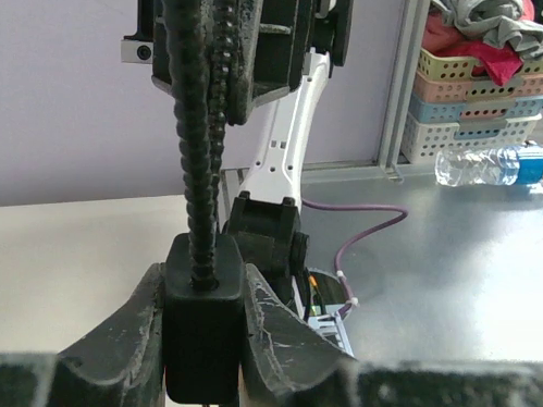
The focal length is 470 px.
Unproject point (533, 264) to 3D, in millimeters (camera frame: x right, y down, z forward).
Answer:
(340, 81, 654)

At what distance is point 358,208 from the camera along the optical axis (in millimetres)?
747

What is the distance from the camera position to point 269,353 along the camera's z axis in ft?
0.269

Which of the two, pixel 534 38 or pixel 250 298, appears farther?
pixel 534 38

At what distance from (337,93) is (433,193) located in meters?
0.223

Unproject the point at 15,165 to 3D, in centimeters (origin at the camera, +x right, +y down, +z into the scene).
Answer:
(-43.2, -6.4, 74.4)

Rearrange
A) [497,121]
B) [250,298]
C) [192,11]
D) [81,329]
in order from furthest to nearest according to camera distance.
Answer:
[497,121] → [81,329] → [250,298] → [192,11]

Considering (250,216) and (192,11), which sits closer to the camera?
(192,11)

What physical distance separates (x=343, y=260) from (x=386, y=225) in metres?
0.107

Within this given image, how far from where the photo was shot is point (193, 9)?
71 mm

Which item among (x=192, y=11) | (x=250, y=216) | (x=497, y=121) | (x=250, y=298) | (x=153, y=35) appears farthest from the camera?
(x=497, y=121)

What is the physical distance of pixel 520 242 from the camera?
692 mm

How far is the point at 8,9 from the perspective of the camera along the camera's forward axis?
2.027 feet

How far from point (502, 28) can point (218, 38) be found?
0.713m

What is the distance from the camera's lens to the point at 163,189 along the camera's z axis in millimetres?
826

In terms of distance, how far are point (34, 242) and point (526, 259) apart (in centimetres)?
69.2

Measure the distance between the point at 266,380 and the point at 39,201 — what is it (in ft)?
2.716

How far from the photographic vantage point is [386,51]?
754 mm

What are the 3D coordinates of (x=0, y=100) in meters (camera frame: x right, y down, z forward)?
(-0.421, -0.161, 0.683)

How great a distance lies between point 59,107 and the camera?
70.7 cm

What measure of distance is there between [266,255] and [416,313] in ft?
0.738

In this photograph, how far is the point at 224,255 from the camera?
0.390 feet

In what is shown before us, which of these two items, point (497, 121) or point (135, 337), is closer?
point (135, 337)
